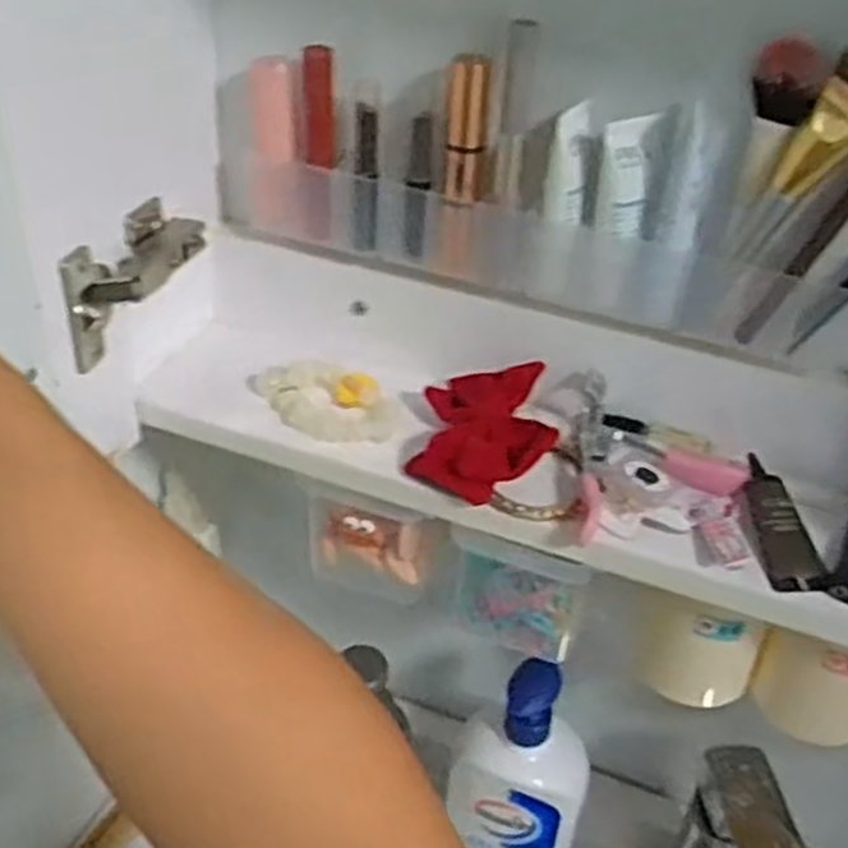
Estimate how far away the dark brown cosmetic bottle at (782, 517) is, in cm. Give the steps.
Endpoints: (748, 454), (818, 591)
True span ≈ 7.3 cm
Span in pixels = √((818 − 748)² + (591 − 454)²) = 154 px
Focal length ≈ 1000 px
Depth = focal length × true span ÷ span in pixels = 1000 × 7.3 ÷ 154 = 47.4 cm
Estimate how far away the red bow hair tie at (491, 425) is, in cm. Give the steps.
Endpoints: (406, 475), (544, 364)
True span ≈ 8.9 cm
Span in pixels = √((544 − 406)² + (475 − 364)²) = 177 px
Depth = focal length × true span ÷ span in pixels = 1000 × 8.9 ÷ 177 = 50.3 cm
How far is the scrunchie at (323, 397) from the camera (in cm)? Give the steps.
Endpoints: (247, 382), (399, 417)
True span ≈ 8.4 cm
Span in pixels = √((399 − 247)² + (417 − 382)²) = 156 px
Depth = focal length × true span ÷ span in pixels = 1000 × 8.4 ÷ 156 = 53.8 cm
